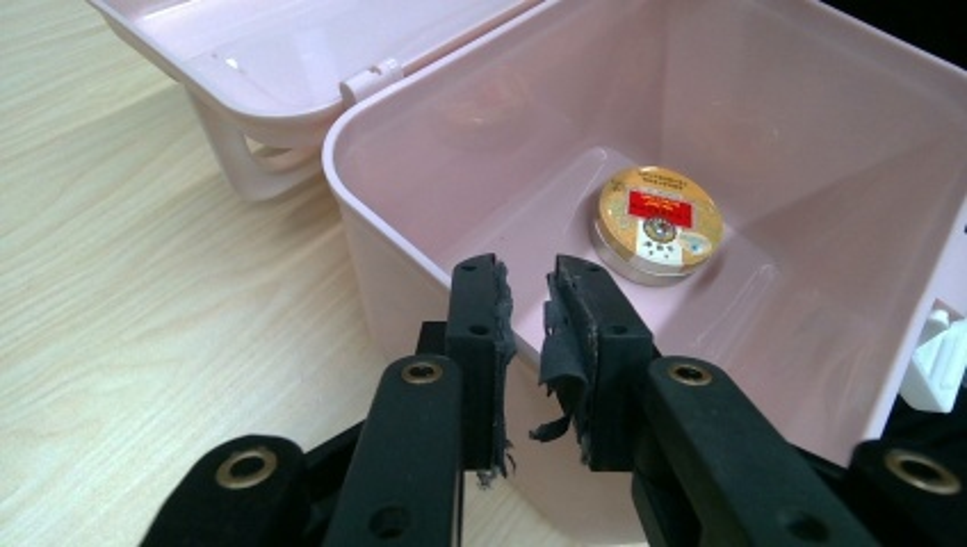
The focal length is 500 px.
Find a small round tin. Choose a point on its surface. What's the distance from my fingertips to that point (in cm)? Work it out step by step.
Where the fingertips would meet: pixel (525, 306), depth ~ 11.4 cm
Small round tin: pixel (655, 226), depth ~ 26.9 cm
Forward = object depth - fingertip depth = 26.9 - 11.4 = 15.5 cm
Right of the fingertips ~ 8.4 cm
Down from the fingertips ~ -3.3 cm
Total distance = sqrt(forward**2 + right**2 + down**2) = sqrt(15.5**2 + 8.4**2 + (-3.3)**2) = 17.9 cm
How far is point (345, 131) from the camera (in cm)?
14.6
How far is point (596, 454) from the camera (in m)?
0.08
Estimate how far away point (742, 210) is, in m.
0.29
